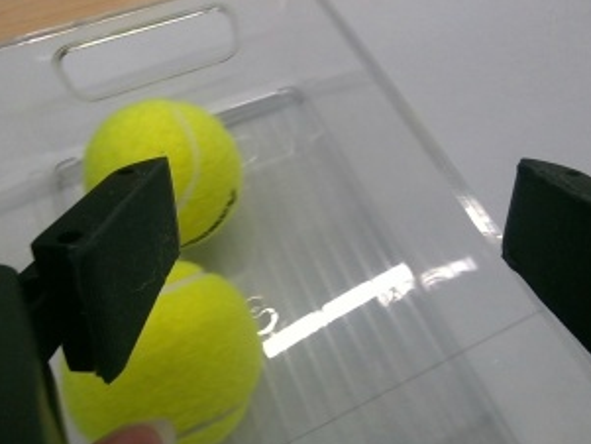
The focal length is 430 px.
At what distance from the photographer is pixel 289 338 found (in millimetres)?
191

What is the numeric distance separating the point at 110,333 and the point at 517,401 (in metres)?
0.169

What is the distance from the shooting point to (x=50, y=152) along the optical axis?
0.821 feet

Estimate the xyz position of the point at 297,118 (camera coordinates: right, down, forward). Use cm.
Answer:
(0.2, -6.2, 25.4)

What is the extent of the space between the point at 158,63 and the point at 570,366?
0.944 ft

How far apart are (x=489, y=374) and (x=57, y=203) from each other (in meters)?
0.231

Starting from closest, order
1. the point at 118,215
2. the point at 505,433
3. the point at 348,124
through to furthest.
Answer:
the point at 118,215 < the point at 505,433 < the point at 348,124

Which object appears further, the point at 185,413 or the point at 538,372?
the point at 538,372

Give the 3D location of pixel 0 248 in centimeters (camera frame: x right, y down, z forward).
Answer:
(-14.9, 1.3, 22.1)

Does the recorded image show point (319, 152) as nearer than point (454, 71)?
Yes

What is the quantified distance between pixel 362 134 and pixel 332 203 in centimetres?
5.0

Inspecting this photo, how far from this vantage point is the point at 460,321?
0.191 m

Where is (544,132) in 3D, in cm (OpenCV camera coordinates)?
(14.6, -5.2, 24.2)

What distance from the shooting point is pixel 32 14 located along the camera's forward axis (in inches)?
13.76

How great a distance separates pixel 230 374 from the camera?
14.2 cm

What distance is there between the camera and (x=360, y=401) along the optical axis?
0.177m

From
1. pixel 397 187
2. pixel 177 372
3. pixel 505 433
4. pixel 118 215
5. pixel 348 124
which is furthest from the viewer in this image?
pixel 348 124

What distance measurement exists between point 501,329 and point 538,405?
3.3 cm

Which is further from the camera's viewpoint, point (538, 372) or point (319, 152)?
point (319, 152)

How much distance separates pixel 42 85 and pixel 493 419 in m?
0.315

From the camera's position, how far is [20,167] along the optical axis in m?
0.246

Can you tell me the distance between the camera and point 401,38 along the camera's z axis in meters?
0.287

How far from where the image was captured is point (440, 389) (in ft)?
0.582
